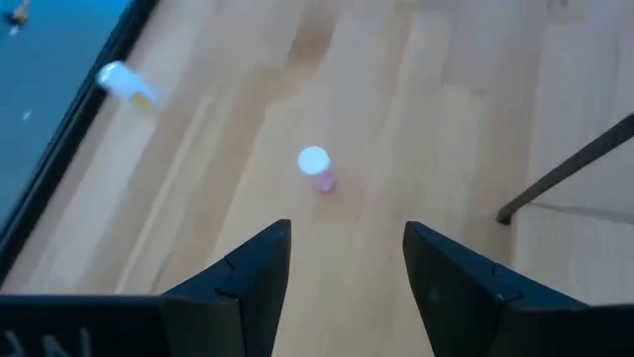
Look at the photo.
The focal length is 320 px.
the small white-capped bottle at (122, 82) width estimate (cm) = 3.3
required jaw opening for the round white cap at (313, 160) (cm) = 2.7
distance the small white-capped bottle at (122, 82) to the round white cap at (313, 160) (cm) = 26.3
